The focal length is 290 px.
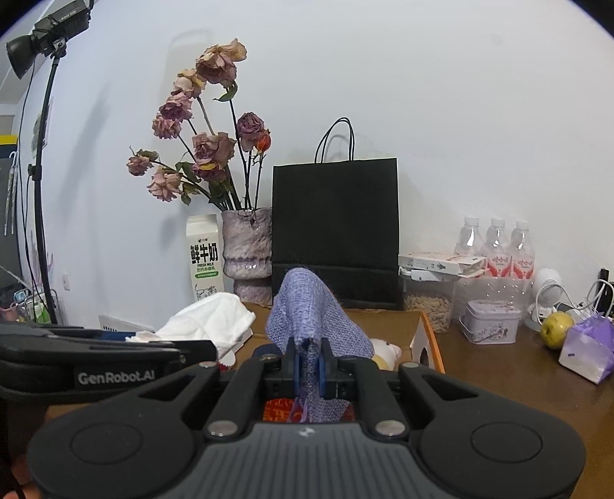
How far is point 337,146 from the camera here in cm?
58.7

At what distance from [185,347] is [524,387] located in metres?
0.425

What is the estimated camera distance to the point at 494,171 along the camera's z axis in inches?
19.05

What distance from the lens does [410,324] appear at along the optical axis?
1.452 feet

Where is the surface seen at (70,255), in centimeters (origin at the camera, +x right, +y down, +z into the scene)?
(-120.1, -10.6, 106.5)

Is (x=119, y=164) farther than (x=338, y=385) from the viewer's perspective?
Yes

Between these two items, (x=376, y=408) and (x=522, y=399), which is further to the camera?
(x=522, y=399)

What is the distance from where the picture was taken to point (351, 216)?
0.506 meters

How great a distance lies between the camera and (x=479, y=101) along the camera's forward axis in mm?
452

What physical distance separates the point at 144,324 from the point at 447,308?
39.17 inches

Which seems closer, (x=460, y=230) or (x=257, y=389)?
(x=257, y=389)

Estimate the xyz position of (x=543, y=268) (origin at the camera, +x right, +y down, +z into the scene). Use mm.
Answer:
(514, -18, 465)

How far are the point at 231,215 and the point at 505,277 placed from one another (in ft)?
1.909

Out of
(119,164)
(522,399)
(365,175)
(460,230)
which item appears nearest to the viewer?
(522,399)

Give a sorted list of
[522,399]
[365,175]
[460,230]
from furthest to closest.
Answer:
[460,230] > [365,175] > [522,399]

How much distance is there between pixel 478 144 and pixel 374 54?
12.33 inches

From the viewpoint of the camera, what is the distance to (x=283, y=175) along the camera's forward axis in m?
0.540

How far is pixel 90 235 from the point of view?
962mm

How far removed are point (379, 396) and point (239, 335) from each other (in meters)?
0.150

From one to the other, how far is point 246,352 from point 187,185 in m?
0.368

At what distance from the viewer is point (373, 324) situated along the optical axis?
0.458m

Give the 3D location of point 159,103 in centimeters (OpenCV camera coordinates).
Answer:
(-48.4, -56.7, 71.4)

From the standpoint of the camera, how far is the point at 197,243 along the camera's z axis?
568 mm
